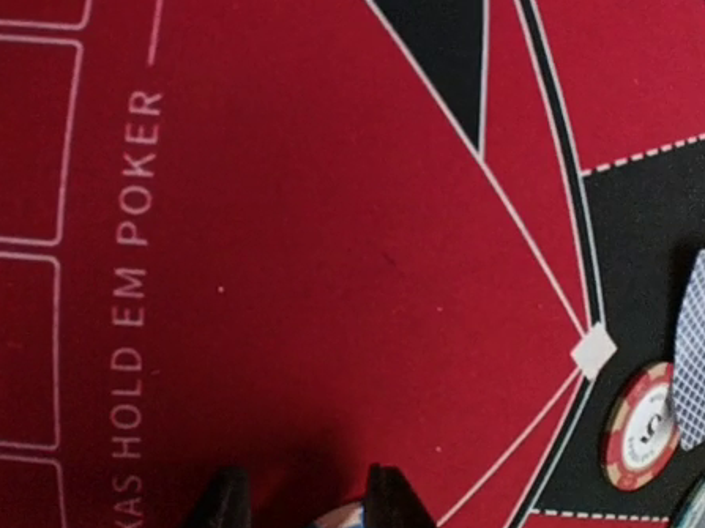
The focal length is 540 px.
**Question:** Which is at a greater distance from the camera, the spot at 582,292 or the spot at 402,117?
**Answer:** the spot at 582,292

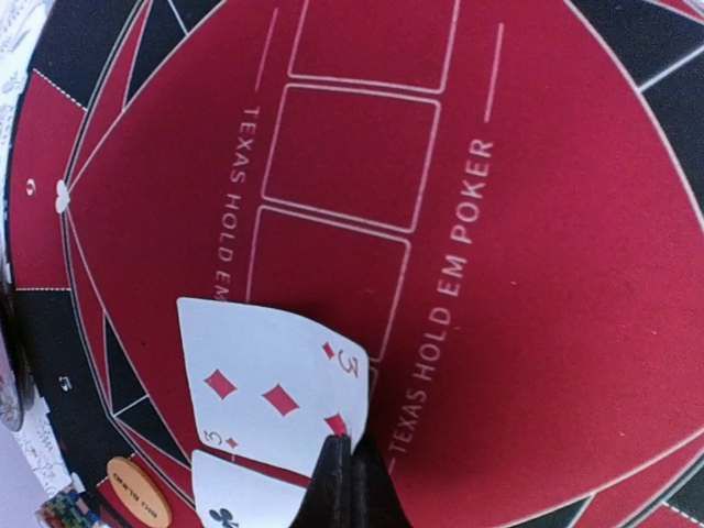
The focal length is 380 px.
**Question:** Which is at a greater distance from the camera, the spot at 231,101 or the spot at 607,382?
**Answer:** the spot at 231,101

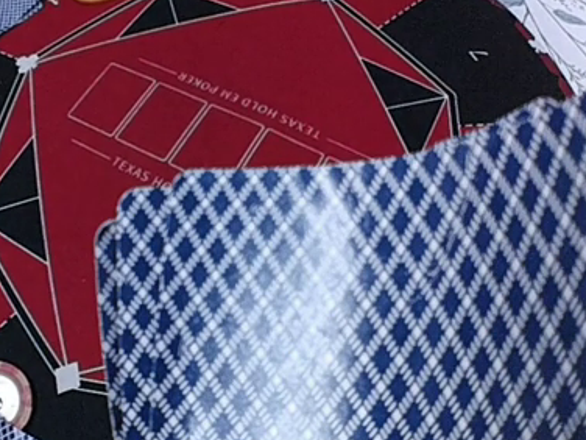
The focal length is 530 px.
**Question:** Which is at a greater distance from the camera, the spot at 483,72 or the spot at 164,276?
**Answer:** the spot at 483,72

